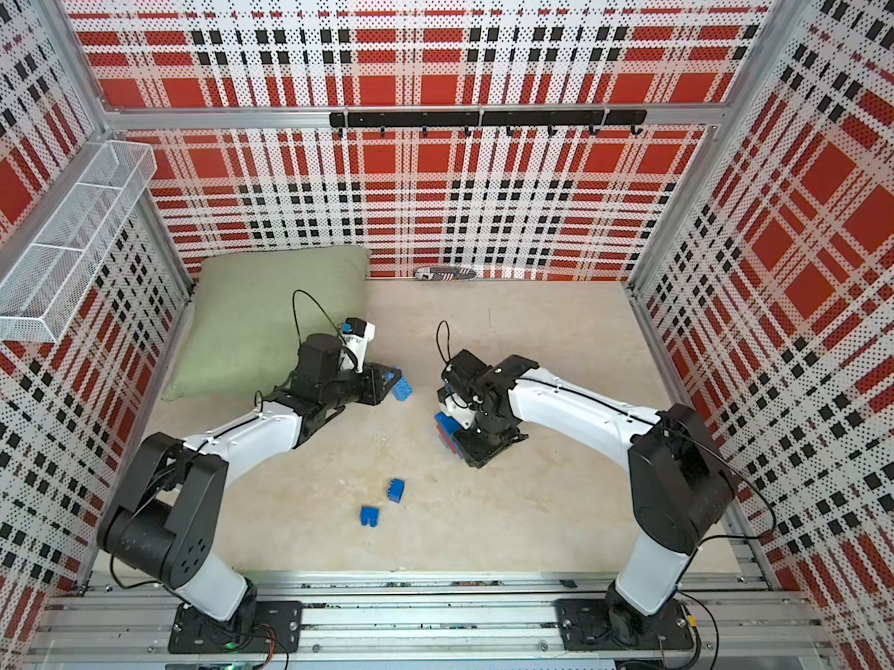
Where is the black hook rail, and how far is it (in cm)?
(339, 119), 89.7 cm
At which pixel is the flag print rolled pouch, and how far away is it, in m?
(427, 272), 1.234 m
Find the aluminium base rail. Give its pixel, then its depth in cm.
(362, 641), 74.1 cm
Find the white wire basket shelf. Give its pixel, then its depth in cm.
(40, 291), 70.6 cm
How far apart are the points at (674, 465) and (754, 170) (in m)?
0.708
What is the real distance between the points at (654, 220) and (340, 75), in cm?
79.2
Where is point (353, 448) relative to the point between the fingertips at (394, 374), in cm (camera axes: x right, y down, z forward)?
-8.3, 15.3, 5.7
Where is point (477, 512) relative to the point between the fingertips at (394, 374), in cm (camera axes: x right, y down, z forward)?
15.1, 25.1, -2.2
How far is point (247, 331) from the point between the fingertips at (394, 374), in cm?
32.4
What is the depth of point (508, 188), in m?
1.084
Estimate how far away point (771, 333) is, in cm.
84.7
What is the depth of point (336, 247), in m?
1.208
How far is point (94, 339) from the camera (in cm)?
90.6
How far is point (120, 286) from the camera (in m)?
1.000
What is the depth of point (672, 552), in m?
0.498
